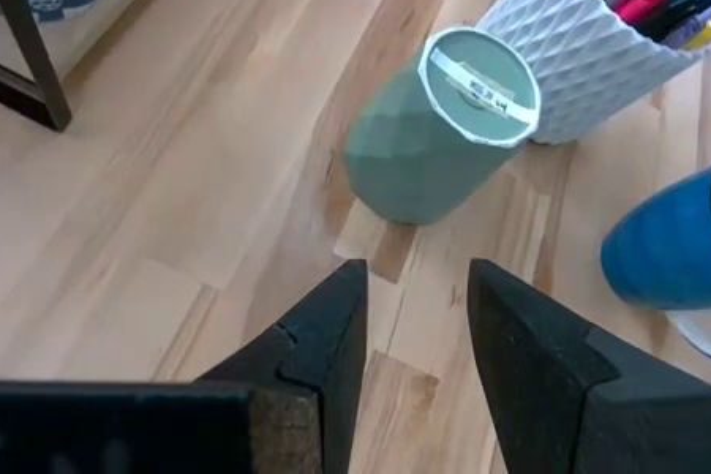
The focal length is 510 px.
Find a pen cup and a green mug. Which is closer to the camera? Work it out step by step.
Pen cup: pixel (601, 65), depth ≈ 30.0 cm
Green mug: pixel (449, 120), depth ≈ 24.0 cm
Comparison: 24.0 < 30.0
Answer: green mug
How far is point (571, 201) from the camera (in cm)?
38.3
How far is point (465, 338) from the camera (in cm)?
31.3
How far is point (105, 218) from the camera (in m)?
0.264
